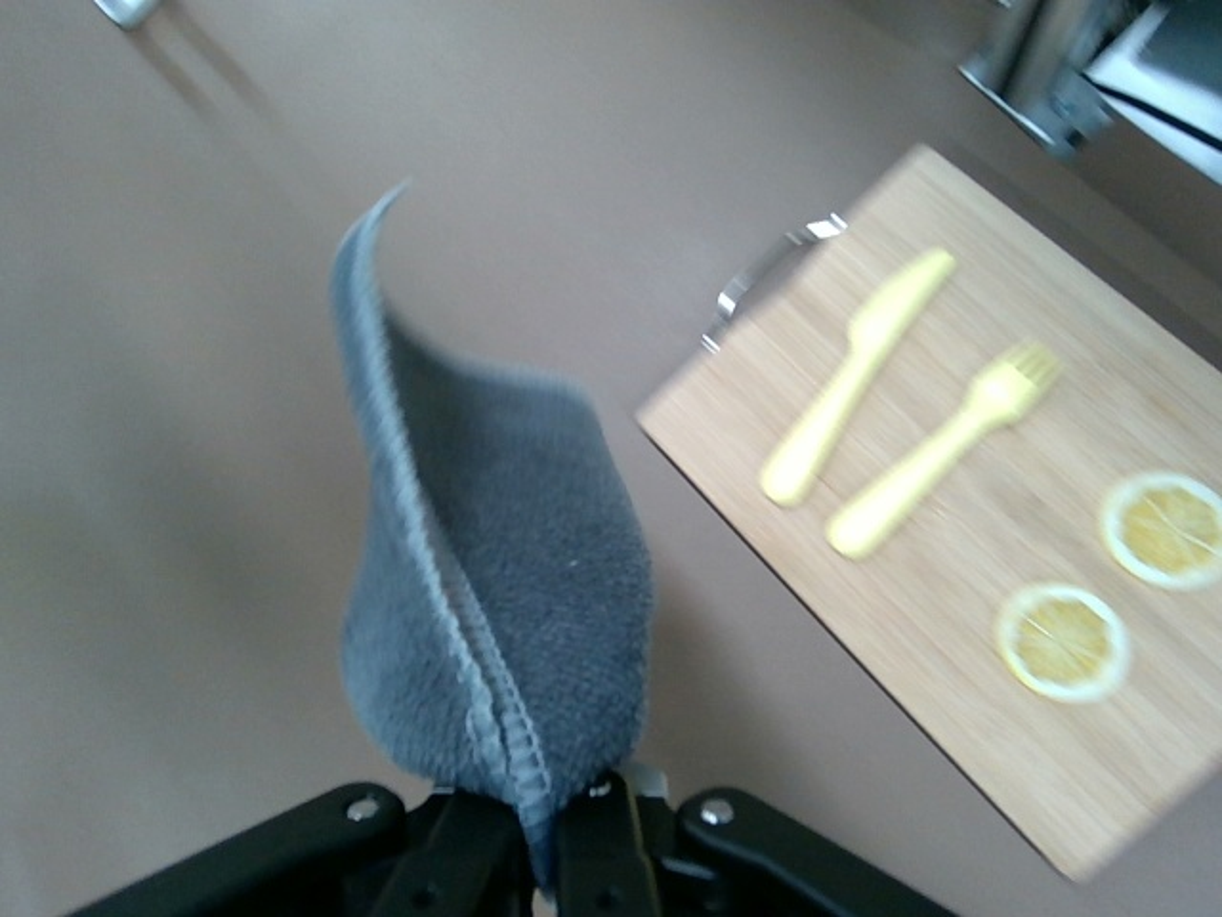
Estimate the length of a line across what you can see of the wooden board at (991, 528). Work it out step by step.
Actual size ≈ 24.0 cm
Edge pixels: (857, 656), (1184, 346)
Apparent size = √((1184 − 857)² + (656 − 346)²) = 451 px
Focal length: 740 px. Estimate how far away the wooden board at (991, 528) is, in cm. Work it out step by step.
Distance from the camera = focal length × actual size ÷ apparent size = 740 × 24.0 ÷ 451 = 39.4 cm
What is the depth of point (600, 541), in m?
0.145
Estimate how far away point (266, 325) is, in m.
0.534
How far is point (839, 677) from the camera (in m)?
0.415
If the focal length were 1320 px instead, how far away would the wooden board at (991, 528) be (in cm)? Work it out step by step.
Distance from the camera = focal length × actual size ÷ apparent size = 1320 × 24.0 ÷ 451 = 70.2 cm
